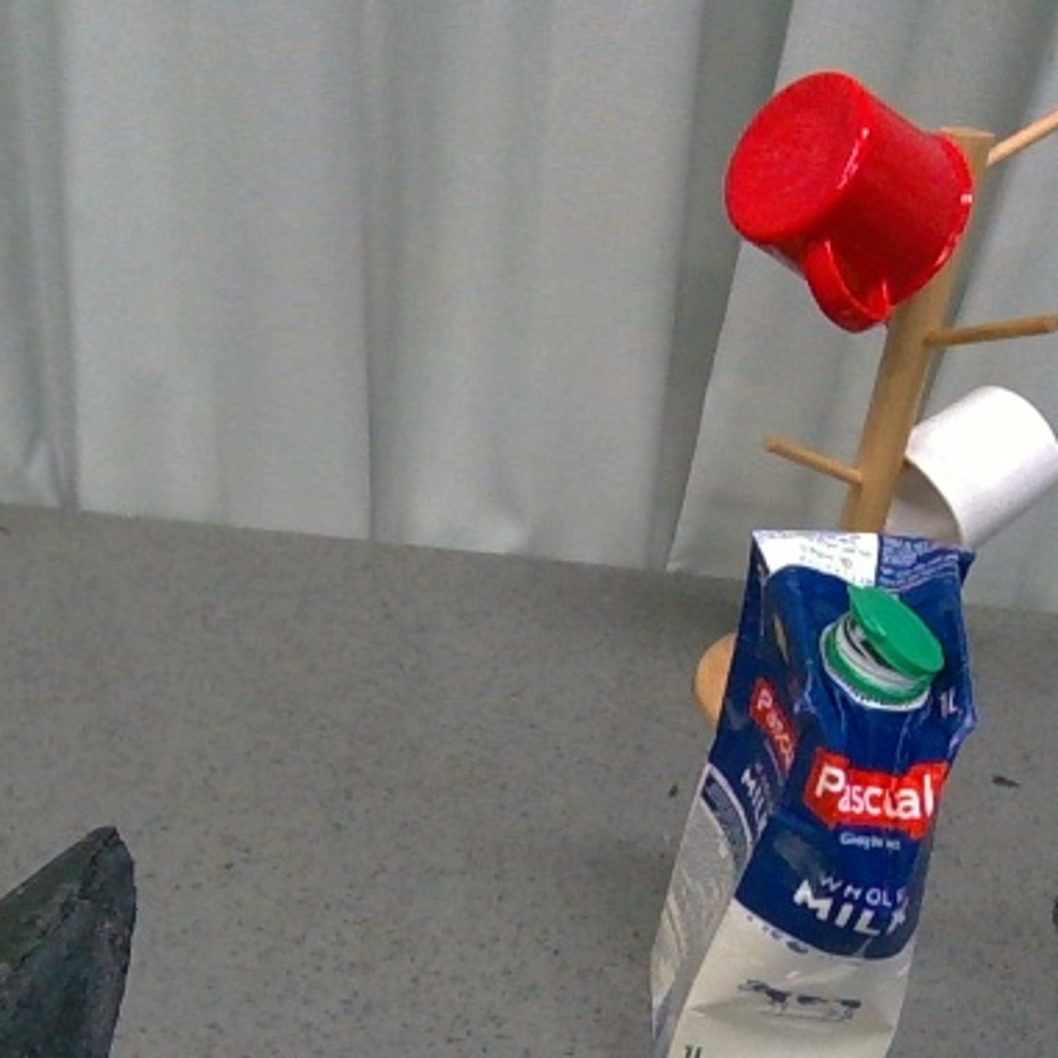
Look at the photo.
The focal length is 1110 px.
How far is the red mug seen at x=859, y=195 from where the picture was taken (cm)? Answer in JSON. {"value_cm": 40.1}
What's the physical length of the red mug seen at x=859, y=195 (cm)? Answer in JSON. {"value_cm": 9.1}
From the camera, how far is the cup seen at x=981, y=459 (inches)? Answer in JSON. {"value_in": 20.2}
